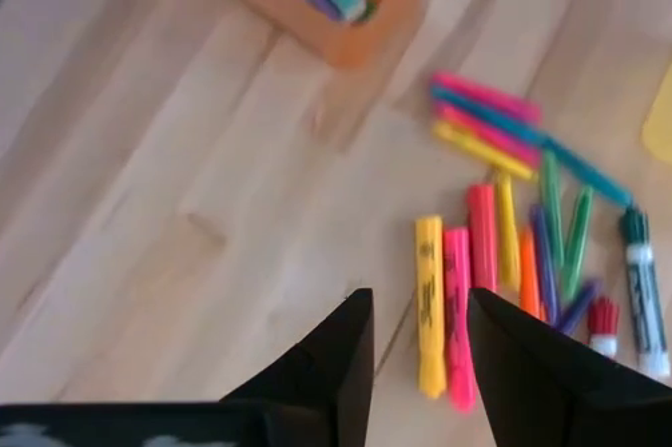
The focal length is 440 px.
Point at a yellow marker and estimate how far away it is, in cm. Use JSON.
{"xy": [430, 226], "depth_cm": 29.7}
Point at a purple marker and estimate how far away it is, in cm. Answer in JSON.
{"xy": [537, 214], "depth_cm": 31.8}
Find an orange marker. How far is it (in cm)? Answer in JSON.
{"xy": [528, 262], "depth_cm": 30.8}
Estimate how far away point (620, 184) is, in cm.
33.1
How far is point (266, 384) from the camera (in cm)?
6.1
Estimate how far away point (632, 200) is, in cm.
32.9
